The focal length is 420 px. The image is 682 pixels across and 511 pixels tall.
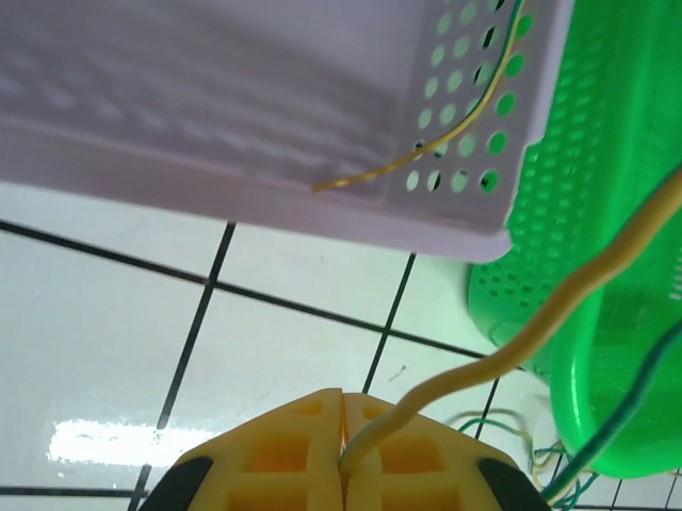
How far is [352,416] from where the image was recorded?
0.256 ft

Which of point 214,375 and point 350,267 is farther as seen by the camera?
point 350,267

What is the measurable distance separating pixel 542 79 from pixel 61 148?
0.494 ft

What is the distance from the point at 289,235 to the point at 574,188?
12.2cm

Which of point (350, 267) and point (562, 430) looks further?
point (350, 267)

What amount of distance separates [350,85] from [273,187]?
10.9 centimetres

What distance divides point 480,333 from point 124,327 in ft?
0.66

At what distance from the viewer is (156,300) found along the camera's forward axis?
178mm

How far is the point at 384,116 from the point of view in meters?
0.21

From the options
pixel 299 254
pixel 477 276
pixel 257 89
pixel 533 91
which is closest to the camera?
pixel 533 91

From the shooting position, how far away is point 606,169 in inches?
5.79

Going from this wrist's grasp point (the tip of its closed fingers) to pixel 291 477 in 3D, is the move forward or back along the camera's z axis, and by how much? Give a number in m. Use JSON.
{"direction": "back", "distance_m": 0.034}

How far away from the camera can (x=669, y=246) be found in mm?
326

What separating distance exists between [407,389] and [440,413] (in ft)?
0.11

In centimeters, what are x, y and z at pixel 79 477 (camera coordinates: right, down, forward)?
(-10.9, 9.2, 17.5)

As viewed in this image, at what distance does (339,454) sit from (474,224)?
0.353ft

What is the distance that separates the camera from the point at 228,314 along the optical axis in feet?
0.63

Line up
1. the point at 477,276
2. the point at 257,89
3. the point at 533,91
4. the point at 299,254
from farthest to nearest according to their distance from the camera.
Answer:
the point at 477,276 > the point at 299,254 > the point at 257,89 > the point at 533,91

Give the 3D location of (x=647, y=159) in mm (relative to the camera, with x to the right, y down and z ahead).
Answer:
(229, -73, 310)

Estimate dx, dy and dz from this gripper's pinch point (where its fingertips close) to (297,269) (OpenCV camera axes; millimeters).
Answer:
(-21, -28, 111)

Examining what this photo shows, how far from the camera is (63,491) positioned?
0.17 m

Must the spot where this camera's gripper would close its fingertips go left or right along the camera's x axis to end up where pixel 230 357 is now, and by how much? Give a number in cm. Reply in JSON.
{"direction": "left", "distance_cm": 5.2}

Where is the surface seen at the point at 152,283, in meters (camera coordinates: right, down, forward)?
(-0.078, 0.011, 0.176)

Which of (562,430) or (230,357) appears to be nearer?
(562,430)

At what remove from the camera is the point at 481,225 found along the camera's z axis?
15.2 centimetres

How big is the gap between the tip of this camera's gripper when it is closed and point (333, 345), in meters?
0.13

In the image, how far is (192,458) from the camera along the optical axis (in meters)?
0.07
